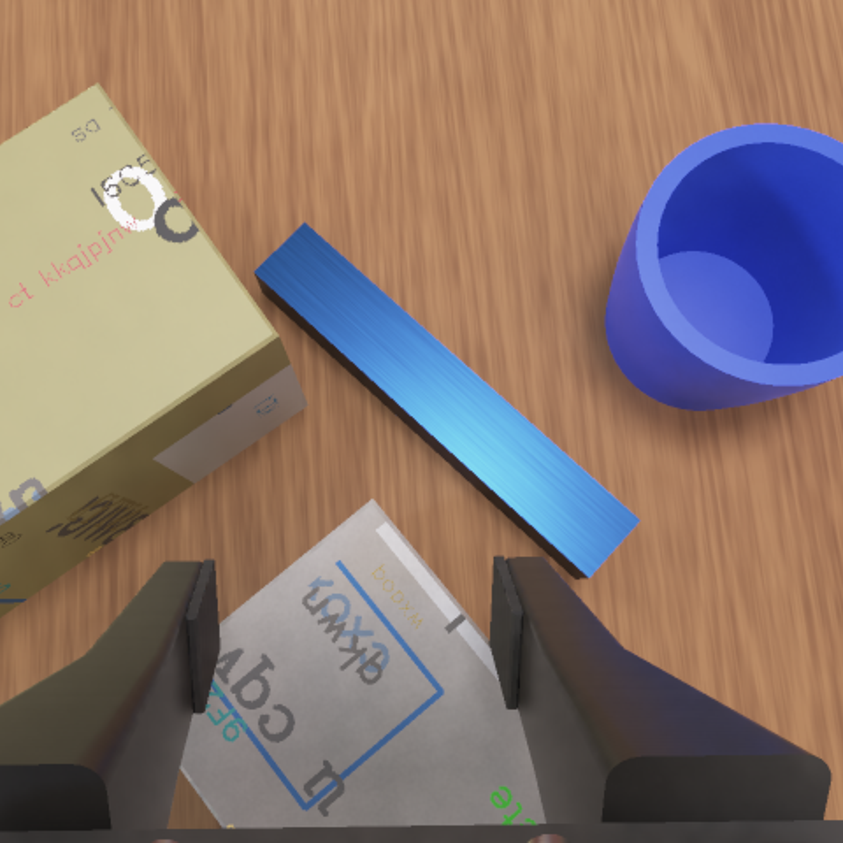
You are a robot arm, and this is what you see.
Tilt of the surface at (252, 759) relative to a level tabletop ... 0°
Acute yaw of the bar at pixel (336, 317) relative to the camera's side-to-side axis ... 43°
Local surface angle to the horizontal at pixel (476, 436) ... 0°
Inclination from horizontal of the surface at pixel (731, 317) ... 0°
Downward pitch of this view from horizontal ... 79°
